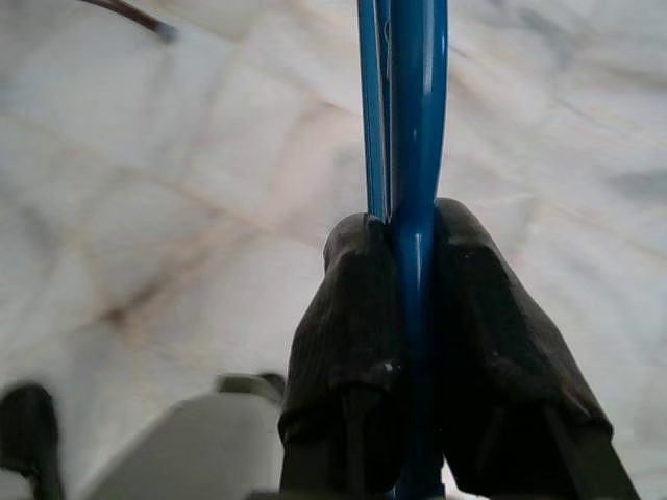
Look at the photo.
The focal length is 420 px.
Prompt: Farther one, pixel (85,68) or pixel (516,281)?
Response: Pixel (85,68) is farther.

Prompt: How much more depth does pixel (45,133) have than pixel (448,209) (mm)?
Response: Close to 710 millimeters.

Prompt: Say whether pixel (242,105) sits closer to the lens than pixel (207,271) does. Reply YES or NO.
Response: NO

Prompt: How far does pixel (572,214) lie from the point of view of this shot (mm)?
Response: Around 774 millimeters.

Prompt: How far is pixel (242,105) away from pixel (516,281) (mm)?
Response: Straight line: 769 millimeters.

